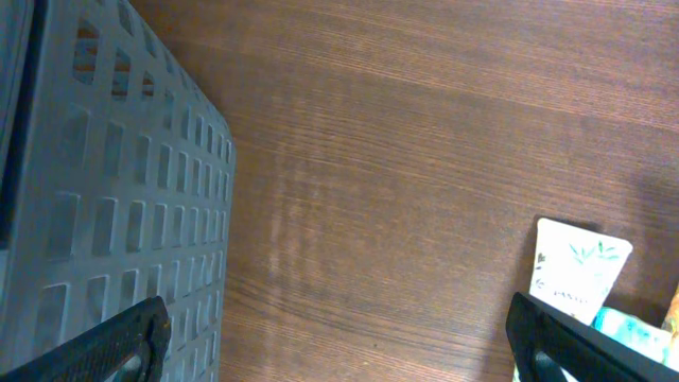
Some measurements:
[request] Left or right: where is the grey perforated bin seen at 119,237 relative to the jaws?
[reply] left
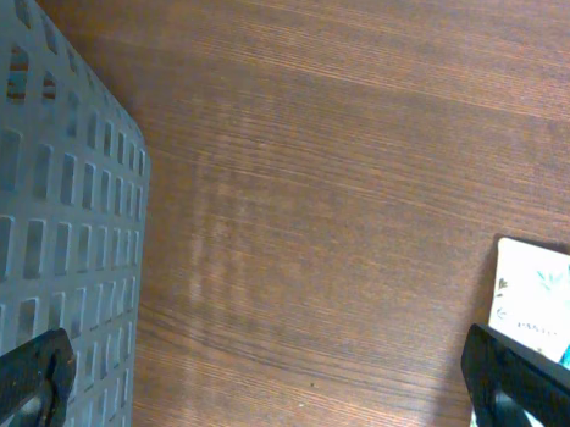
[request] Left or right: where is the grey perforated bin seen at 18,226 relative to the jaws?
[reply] left
